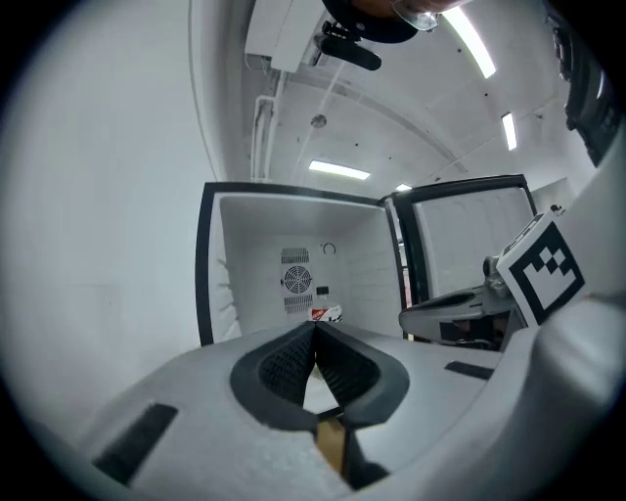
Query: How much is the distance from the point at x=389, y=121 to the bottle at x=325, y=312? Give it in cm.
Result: 338.1 cm.
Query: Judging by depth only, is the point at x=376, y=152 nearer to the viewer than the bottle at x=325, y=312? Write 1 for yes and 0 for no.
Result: 0
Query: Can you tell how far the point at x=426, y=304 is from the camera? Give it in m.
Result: 0.156 m.
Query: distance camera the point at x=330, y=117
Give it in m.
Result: 2.065 m.
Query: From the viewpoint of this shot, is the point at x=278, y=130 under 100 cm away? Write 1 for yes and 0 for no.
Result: 0
